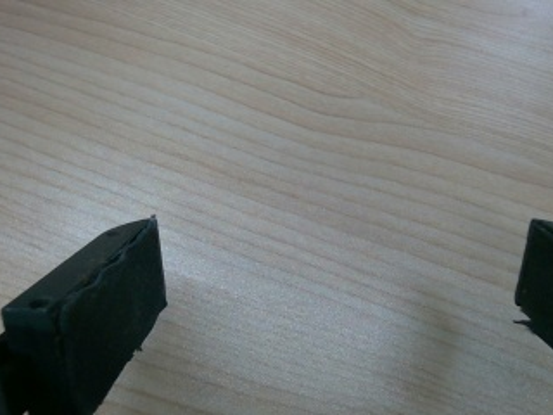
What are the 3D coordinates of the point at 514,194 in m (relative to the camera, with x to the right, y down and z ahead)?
(0.087, -0.005, 0.131)

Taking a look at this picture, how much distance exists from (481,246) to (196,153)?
103mm

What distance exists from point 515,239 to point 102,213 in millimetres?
137

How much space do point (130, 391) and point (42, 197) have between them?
2.61 inches

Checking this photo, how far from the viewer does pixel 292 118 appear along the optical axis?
0.14 m

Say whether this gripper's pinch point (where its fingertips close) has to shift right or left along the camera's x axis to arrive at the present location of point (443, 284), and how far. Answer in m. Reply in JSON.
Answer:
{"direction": "right", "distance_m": 0.035}

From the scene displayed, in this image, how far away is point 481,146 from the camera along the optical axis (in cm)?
14.0

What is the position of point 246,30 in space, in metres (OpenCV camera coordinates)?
(-0.013, -0.076, 0.162)

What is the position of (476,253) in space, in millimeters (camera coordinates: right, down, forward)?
(67, 15, 120)

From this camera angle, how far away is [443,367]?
10.4 cm

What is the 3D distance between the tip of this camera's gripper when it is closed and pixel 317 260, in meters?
0.01

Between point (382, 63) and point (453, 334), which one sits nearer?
point (453, 334)

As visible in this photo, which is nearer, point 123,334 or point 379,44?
point 123,334

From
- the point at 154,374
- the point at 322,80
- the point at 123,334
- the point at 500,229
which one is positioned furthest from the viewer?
the point at 322,80

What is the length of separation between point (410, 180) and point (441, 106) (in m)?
0.04

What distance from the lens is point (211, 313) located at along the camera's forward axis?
10.9cm

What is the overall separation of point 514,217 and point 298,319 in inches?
3.35

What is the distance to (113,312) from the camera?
69 millimetres

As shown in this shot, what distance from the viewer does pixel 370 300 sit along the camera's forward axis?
112 mm

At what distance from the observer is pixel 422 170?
13.4 cm

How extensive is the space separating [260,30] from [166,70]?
1.74 inches

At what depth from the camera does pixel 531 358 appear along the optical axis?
106mm

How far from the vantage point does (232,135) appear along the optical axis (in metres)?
0.14

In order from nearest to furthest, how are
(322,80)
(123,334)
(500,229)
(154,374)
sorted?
(123,334)
(154,374)
(500,229)
(322,80)

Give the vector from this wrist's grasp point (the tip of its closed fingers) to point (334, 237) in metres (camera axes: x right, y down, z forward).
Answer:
(0.001, 0.003, 0.010)

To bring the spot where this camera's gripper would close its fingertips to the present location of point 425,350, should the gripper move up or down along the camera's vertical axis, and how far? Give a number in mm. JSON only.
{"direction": "down", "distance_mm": 35}

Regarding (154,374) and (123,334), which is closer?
(123,334)
